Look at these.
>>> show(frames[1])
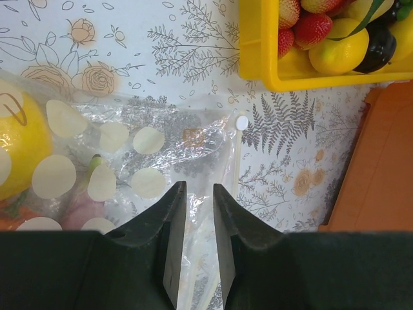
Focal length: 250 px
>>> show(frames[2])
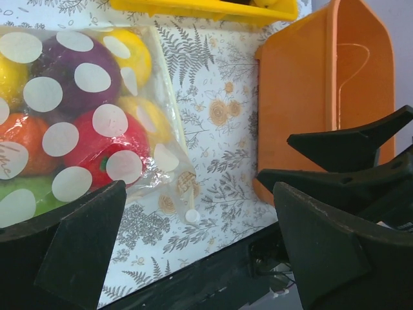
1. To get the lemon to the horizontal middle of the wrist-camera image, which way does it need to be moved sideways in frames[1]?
right
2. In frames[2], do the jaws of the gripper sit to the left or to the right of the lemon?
right
